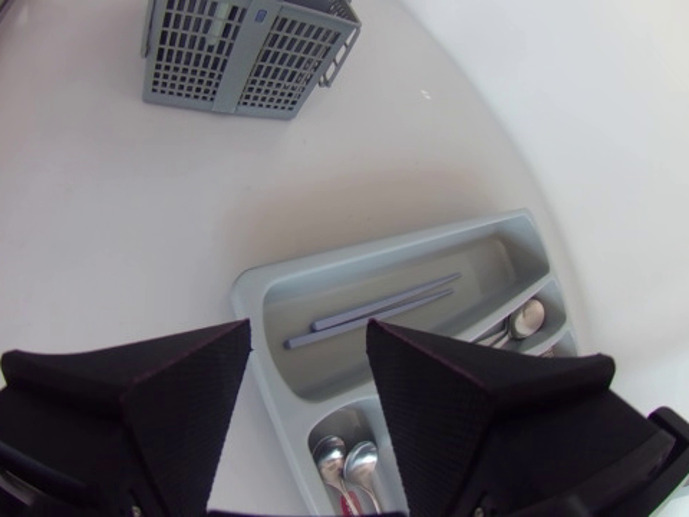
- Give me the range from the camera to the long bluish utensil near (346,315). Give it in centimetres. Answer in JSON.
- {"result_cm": 23.3}
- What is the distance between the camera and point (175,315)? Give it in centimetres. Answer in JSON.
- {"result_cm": 17.7}
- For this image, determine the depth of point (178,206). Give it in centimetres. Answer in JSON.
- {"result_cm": 20.2}
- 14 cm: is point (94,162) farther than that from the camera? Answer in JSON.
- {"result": true}
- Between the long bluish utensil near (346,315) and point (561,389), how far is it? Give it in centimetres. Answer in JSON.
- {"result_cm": 19.1}
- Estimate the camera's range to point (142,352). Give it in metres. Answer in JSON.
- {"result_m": 0.063}
